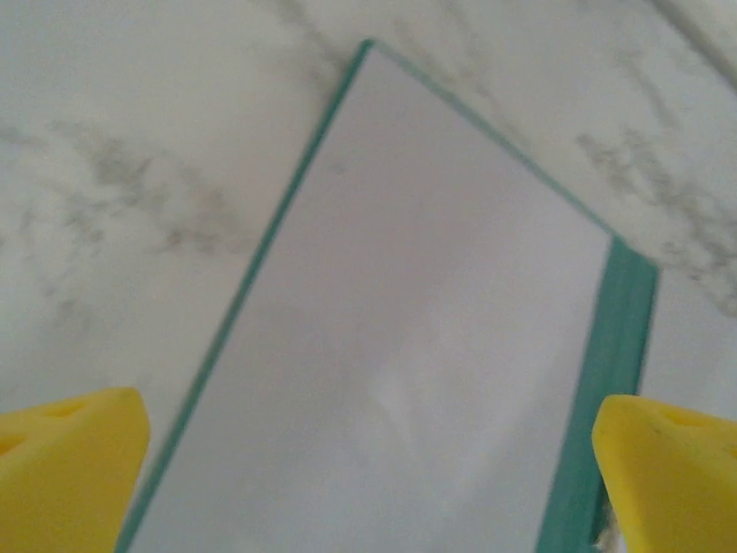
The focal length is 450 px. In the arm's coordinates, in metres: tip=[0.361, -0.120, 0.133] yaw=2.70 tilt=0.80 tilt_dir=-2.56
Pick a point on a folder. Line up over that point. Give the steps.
Folder: pixel (616, 334)
Spot straight below the gripper: (244, 374)
Offset right in the image ≈ 0.254 m
Offset up in the image ≈ 0.022 m
Image right, in the arm's axes = (cos(yaw), sin(yaw)) = (cos(2.70), sin(2.70)) = (-0.904, 0.427)
Image up, in the arm's axes = (-sin(yaw), cos(yaw)) = (-0.427, -0.904)
Move = offset right × image right + offset up × image up = 0.254 × (-0.904, 0.427) + 0.022 × (-0.427, -0.904) = (-0.239, 0.089) m
Goal = tip + move = (0.361, -0.120) + (-0.239, 0.089) = (0.122, -0.031) m
Distance to move = √((-0.239)² + 0.089²) = 0.255 m
Already lined up (within 0.02 m)? 0.255 ≥ 0.02, so no
